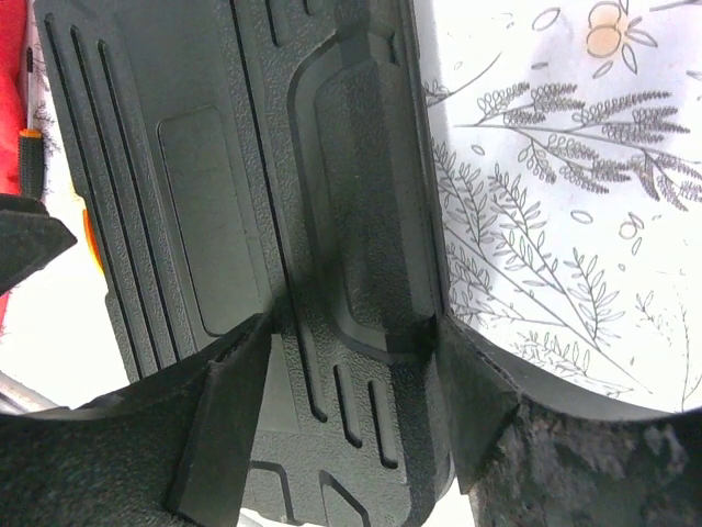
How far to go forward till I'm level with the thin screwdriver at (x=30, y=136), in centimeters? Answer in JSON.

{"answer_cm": 15.1}

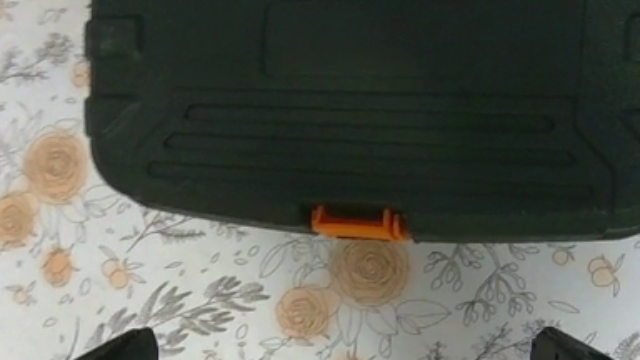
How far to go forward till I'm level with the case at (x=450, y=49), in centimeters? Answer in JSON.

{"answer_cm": 13.0}

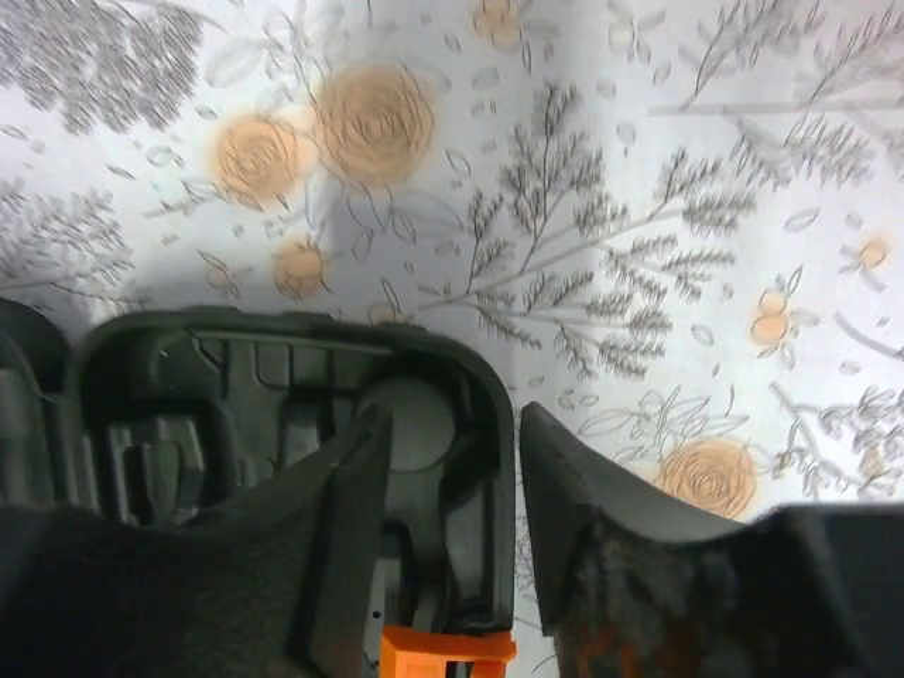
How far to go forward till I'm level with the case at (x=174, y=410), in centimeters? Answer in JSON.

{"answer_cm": 2.1}

